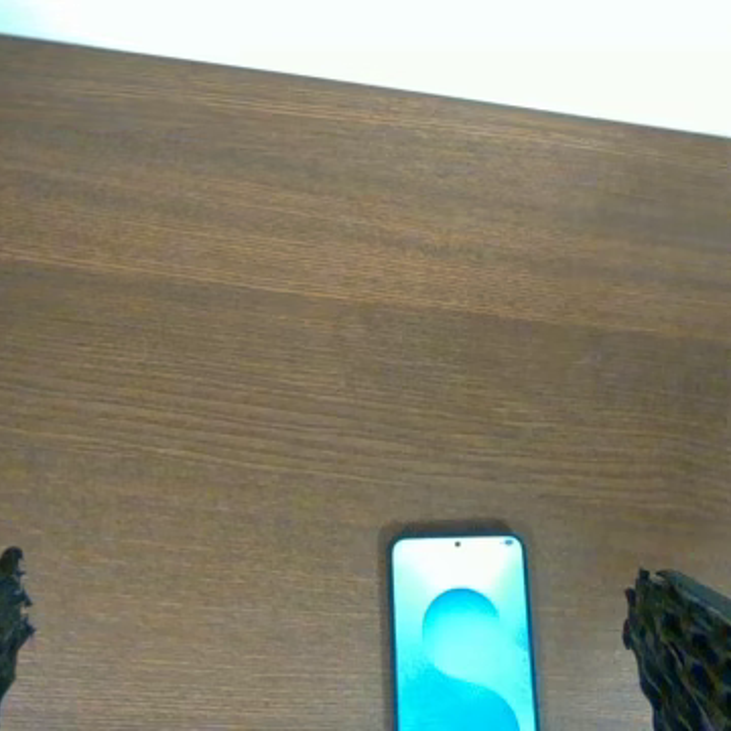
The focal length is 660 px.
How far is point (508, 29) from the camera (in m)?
0.375
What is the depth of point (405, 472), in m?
0.372
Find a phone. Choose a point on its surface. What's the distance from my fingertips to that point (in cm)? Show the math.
Where the fingertips would meet: pixel (332, 600), depth: about 9.5 cm
Phone: pixel (455, 571), depth: about 35.3 cm
Ahead = object depth - fingertip depth = 35.3 - 9.5 = 25.8 cm
Right of the fingertips: about 6.3 cm
Down from the fingertips: about 7.6 cm
Total distance = sqrt(ahead^2 + right^2 + down^2) = sqrt(25.8^2 + 6.3^2 + 7.6^2) = 27.6 cm
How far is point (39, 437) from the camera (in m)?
0.356
